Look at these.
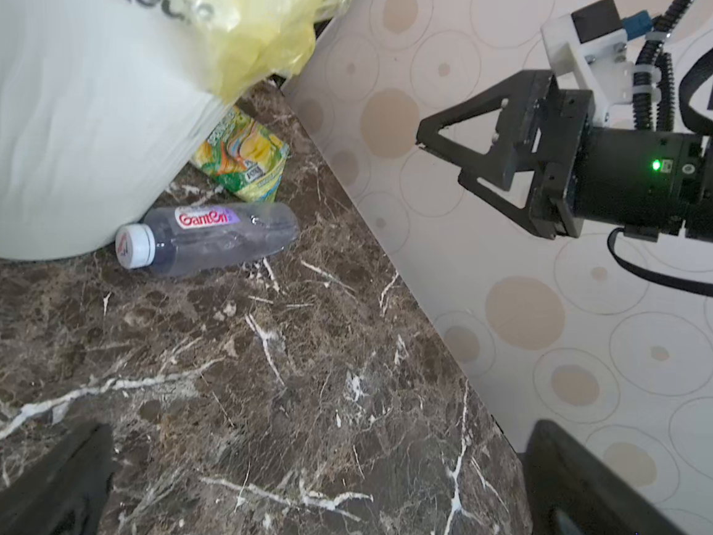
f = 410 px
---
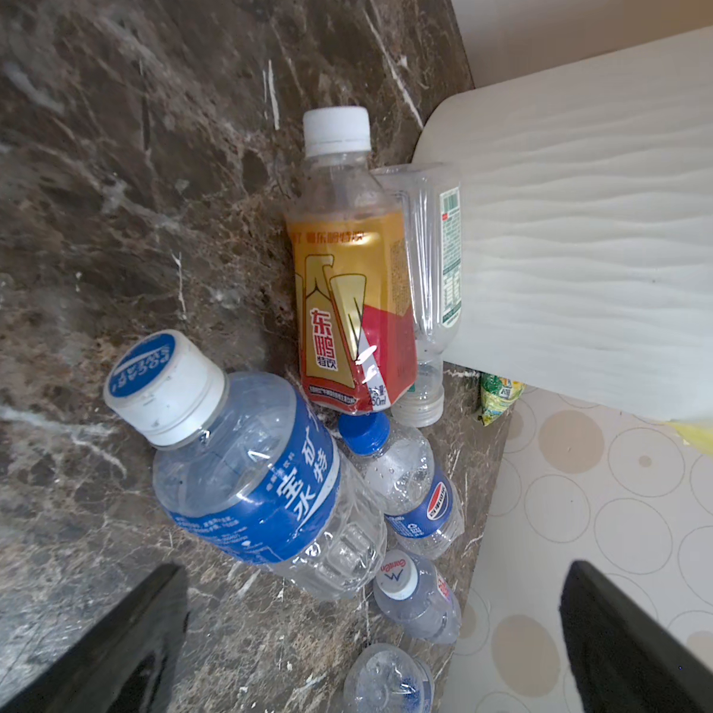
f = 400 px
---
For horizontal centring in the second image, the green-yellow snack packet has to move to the left.
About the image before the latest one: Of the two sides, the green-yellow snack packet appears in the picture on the left.
